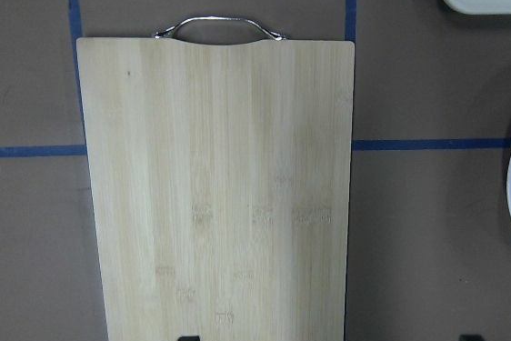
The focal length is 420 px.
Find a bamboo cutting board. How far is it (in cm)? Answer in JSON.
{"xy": [219, 148], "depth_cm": 38.4}
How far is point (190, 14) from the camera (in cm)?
36.2
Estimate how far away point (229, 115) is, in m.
0.377
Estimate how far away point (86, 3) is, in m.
0.356
